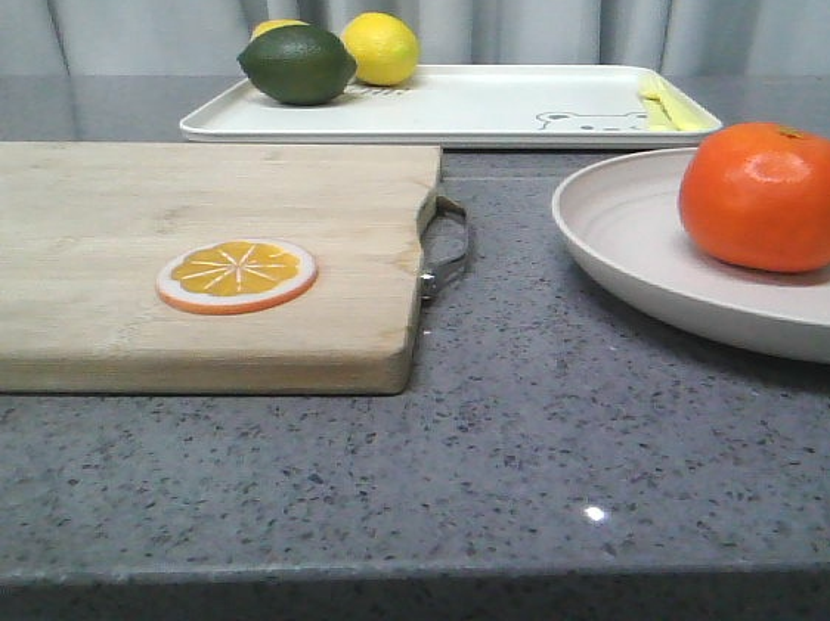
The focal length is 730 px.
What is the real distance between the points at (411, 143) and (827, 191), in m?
0.277
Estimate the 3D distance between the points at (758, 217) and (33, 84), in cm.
74.8
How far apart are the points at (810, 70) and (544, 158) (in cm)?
46.2
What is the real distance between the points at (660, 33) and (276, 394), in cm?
63.8
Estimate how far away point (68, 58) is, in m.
0.745
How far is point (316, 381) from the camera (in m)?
0.229
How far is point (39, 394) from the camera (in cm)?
23.0
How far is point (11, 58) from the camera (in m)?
0.735
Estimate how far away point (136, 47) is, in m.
0.752
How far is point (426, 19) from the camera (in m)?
0.742
